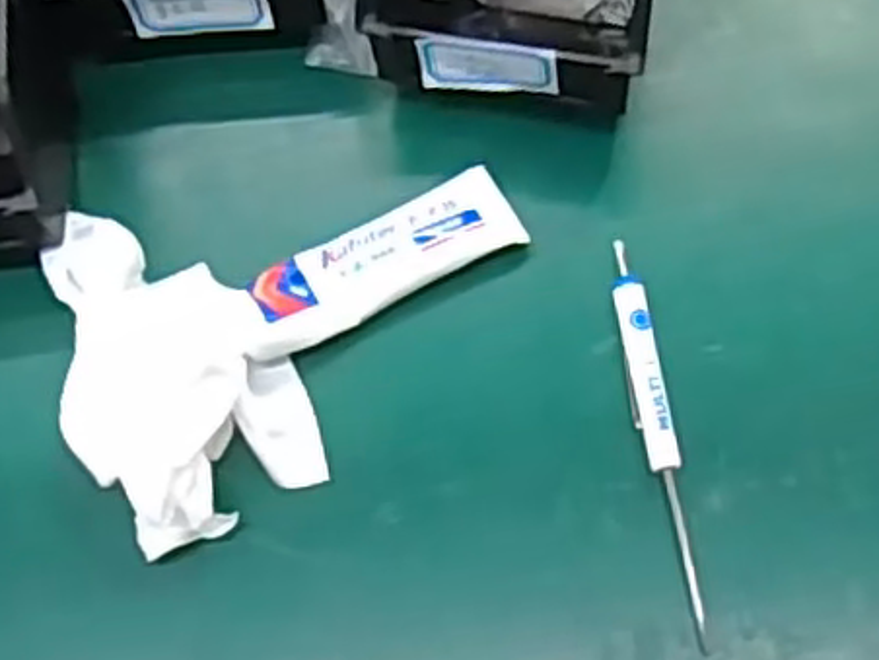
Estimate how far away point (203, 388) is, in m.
0.41
